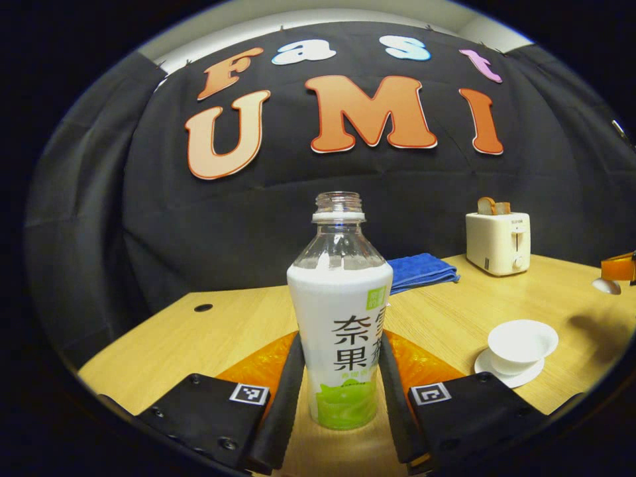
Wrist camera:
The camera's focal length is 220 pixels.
In this image, the depth of point (308, 322) is roughly 103 millimeters.
In this image, the depth of point (513, 204) is roughly 455 millimeters.
In this image, the depth of point (296, 290) is roughly 103 millimeters.
